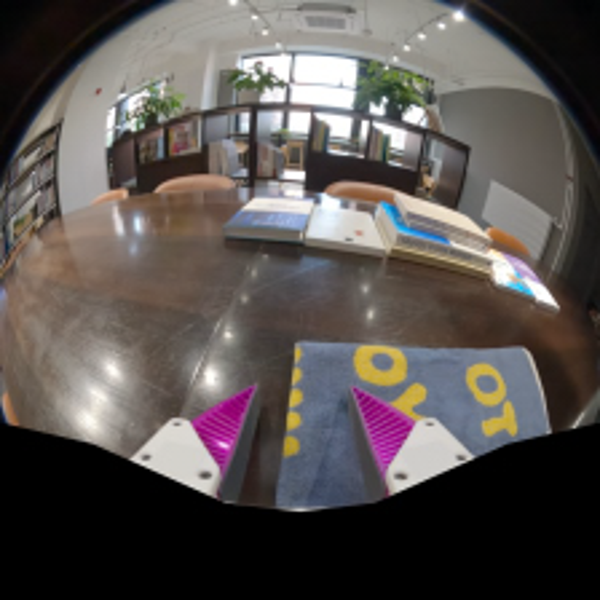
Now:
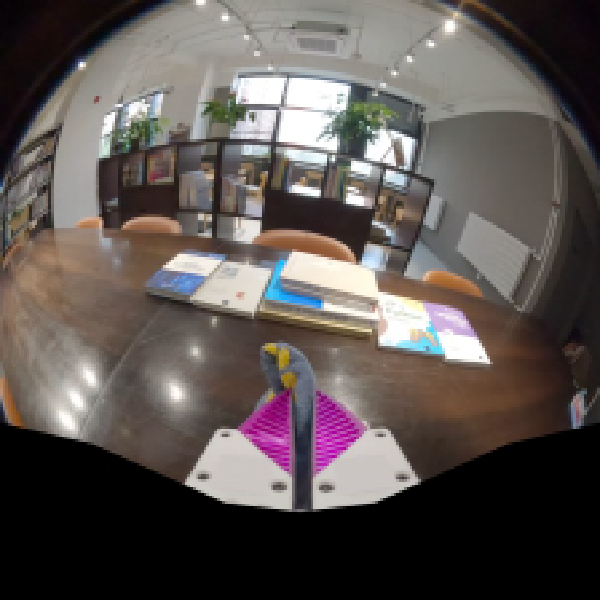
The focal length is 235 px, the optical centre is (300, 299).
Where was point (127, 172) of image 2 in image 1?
[144, 149]
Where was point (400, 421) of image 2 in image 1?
[535, 351]
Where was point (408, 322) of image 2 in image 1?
[502, 267]
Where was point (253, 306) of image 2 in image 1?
[380, 243]
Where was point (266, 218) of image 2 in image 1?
[309, 180]
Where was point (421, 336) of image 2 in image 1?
[515, 280]
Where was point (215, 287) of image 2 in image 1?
[325, 225]
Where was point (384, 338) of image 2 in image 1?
[497, 278]
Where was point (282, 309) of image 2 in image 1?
[415, 245]
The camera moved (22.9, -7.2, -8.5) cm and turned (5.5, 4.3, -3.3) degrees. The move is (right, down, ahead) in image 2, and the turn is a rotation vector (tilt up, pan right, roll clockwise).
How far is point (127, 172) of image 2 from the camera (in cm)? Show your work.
Match in image 1: (144, 149)
Lens distortion: too large to triangulate
Depth ≈ 141.8 cm
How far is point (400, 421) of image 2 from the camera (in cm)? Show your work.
Match in image 1: (535, 351)
Lens distortion: too large to triangulate
Depth ≈ 34.2 cm
